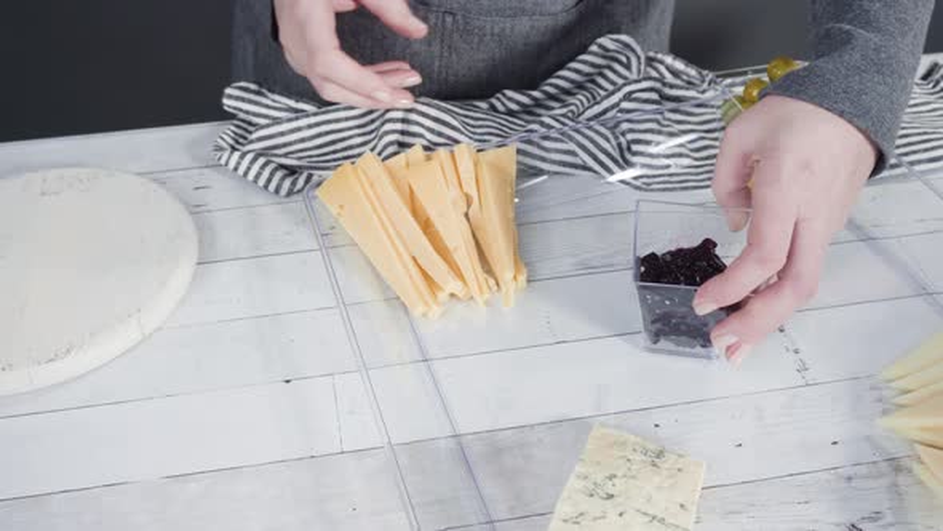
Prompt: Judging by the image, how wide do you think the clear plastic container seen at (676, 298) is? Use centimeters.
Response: The width across the clear plastic container seen at (676, 298) works out to 4.7cm.

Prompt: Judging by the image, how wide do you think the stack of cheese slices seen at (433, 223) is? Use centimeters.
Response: The width across the stack of cheese slices seen at (433, 223) works out to 10.6cm.

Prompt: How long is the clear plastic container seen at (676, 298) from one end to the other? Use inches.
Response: The length of the clear plastic container seen at (676, 298) is about 2.9in.

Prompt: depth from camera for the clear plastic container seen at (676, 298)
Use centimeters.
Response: The clear plastic container seen at (676, 298) appears at a camera distance of 72.0cm.

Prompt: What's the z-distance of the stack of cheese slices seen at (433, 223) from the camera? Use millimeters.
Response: The stack of cheese slices seen at (433, 223) sits 759mm from the camera.

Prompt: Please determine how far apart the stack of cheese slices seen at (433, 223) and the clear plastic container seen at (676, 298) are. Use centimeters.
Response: In the real scene, the stack of cheese slices seen at (433, 223) and the clear plastic container seen at (676, 298) are separated by 12.5cm, point to point.

